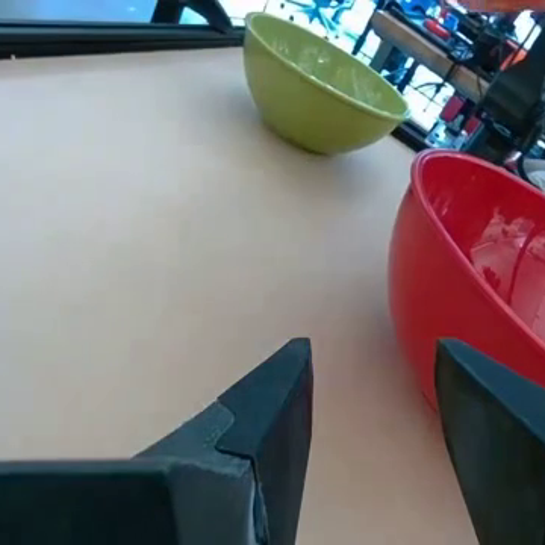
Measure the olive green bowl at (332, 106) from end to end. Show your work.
True span ≈ 15.6 cm
Edge pixels: (243, 52), (382, 136)
Apparent span = sqrt((382 - 243)^2 + (136 - 52)^2) = 162 px
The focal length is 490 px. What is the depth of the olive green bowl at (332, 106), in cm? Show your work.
Distance from the camera = focal length * true span / apparent span = 490 * 15.6 / 162 = 47.2 cm
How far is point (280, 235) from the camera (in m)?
0.40
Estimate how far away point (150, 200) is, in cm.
34.6
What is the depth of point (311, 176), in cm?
51.3
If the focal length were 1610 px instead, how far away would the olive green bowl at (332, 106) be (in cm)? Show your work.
Distance from the camera = focal length * true span / apparent span = 1610 * 15.6 / 162 = 155.0 cm
